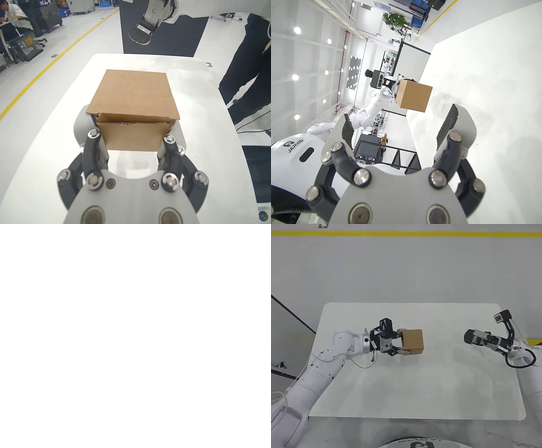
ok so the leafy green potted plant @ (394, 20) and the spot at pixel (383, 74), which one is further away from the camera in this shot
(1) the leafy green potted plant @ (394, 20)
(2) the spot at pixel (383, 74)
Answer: 1
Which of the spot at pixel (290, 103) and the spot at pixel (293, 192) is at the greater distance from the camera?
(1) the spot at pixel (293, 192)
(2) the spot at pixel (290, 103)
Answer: 2
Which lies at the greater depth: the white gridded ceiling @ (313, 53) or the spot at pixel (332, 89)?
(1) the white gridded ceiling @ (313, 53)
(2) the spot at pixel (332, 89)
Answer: 2
